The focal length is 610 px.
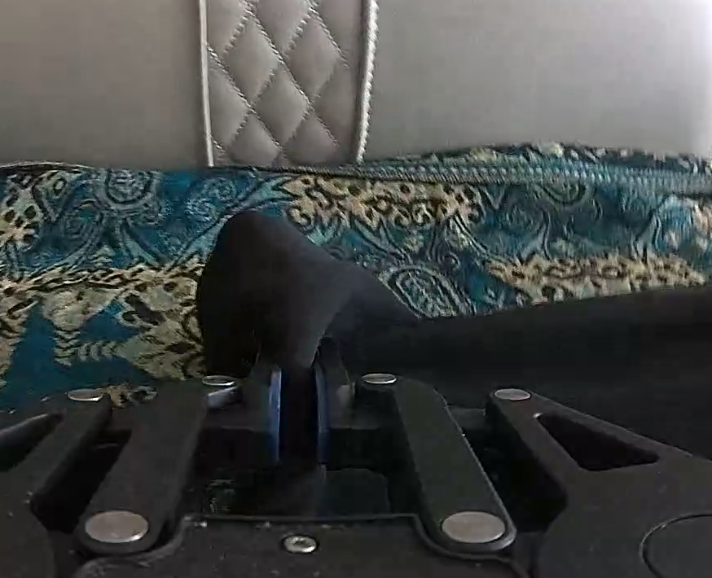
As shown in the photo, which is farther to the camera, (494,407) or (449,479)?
(494,407)

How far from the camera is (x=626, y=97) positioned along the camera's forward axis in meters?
0.34

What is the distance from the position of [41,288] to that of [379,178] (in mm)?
173

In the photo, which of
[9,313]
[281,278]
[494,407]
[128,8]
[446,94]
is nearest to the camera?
[494,407]

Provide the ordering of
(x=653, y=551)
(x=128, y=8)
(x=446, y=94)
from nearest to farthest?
(x=653, y=551) → (x=128, y=8) → (x=446, y=94)

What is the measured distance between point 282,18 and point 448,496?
261 mm

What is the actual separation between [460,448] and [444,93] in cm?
26.2

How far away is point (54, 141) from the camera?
0.29 meters

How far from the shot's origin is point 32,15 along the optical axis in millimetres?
254

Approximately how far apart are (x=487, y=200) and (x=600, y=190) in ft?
0.21

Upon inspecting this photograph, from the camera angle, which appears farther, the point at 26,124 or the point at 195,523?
the point at 26,124

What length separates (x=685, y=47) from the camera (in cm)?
33.5

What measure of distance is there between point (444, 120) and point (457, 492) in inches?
10.82

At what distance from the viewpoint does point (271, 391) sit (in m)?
0.11

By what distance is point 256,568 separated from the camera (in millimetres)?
59

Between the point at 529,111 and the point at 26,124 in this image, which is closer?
the point at 26,124

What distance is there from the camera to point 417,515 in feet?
0.23

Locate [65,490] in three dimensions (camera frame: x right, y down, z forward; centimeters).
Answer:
(-3.8, 2.8, 7.2)

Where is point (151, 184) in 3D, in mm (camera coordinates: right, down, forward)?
(-103, -51, 290)

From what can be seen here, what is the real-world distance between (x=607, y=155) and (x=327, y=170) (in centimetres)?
16.9

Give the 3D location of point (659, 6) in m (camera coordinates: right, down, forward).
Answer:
(0.197, -0.169, 0.319)

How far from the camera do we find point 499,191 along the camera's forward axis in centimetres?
30.7

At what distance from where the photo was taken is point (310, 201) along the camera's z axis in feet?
0.97
